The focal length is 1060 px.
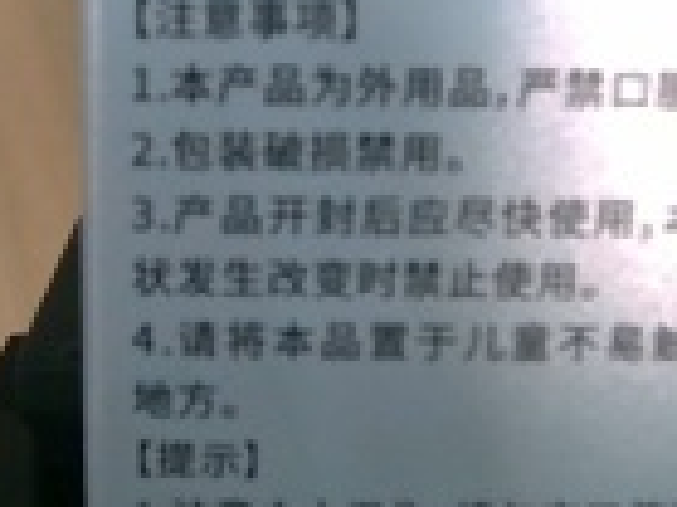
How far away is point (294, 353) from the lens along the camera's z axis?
0.07 meters

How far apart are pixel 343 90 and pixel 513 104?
0.01 m

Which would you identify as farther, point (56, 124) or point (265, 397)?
point (56, 124)

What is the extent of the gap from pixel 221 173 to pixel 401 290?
0.52 inches

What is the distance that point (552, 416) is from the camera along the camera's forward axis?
68 mm

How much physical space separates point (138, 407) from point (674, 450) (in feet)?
0.11

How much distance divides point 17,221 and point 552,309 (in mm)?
246

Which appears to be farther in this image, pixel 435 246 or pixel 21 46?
pixel 21 46

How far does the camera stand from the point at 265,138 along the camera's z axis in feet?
0.21

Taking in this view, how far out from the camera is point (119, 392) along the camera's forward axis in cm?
6.6

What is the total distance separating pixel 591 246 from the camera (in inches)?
2.59

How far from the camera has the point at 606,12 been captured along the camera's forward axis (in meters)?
0.06

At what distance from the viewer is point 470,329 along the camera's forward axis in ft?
0.22

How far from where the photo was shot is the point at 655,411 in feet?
0.22

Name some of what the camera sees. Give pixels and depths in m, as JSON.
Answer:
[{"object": "silver printed carton", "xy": [455, 212], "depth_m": 0.065}]

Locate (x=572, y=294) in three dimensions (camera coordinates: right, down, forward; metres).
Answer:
(0.014, 0.002, 0.066)

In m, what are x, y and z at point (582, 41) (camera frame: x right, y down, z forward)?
(0.014, -0.013, 0.064)
